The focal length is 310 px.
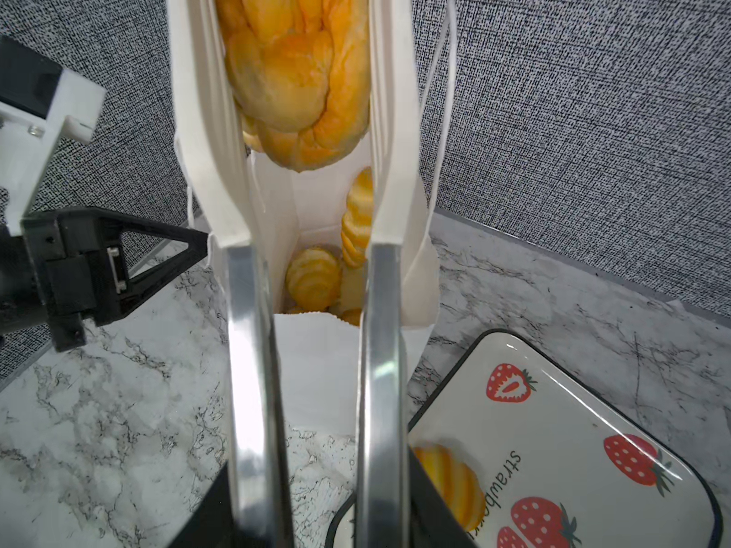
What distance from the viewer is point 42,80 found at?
0.137 metres

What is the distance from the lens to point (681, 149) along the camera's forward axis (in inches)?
17.33

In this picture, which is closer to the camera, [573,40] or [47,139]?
[47,139]

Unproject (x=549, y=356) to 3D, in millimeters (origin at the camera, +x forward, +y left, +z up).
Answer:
(467, -249, -106)

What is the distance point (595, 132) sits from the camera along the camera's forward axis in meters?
0.464

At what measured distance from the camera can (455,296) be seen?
50.9 cm

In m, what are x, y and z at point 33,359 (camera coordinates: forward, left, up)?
(0.396, 0.492, -0.119)

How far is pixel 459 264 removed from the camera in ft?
1.789

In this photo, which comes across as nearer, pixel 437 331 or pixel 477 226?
pixel 437 331

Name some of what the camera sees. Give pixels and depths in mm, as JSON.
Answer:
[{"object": "white strawberry-printed tray", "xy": [565, 427], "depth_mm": 412}]

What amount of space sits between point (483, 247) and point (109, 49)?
0.649 meters

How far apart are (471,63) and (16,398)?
2.534 feet

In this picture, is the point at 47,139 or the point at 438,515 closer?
the point at 438,515

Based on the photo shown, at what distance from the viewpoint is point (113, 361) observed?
399mm

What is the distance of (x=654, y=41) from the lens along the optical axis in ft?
1.253

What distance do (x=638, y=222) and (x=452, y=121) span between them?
0.311 meters

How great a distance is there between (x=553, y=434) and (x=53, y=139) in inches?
20.85

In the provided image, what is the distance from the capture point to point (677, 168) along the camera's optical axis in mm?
455
